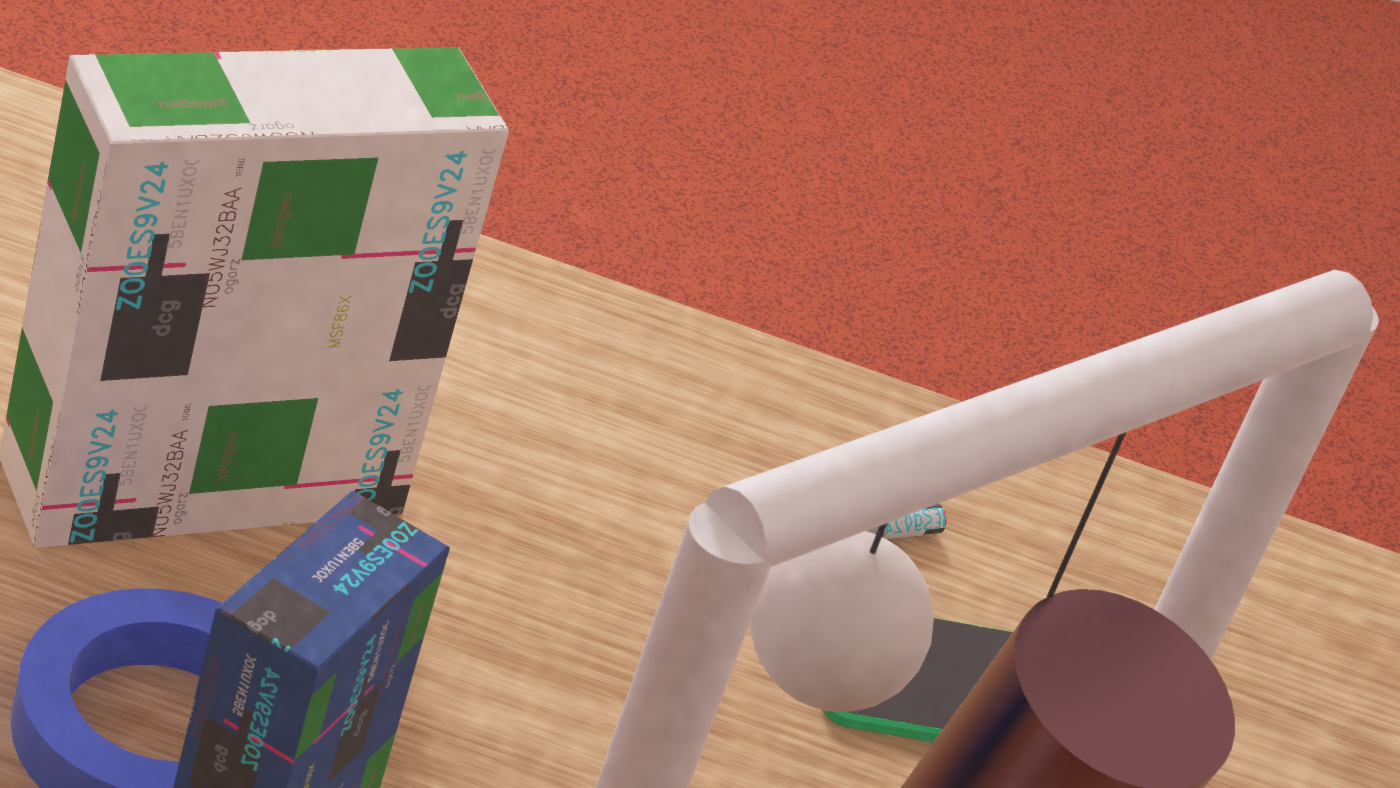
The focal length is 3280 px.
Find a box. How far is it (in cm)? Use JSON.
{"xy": [243, 286], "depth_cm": 130.1}
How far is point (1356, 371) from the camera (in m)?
3.252
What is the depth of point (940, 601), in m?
1.479
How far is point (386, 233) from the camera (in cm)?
131.3
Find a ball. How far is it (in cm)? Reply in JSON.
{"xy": [844, 624], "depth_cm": 98.6}
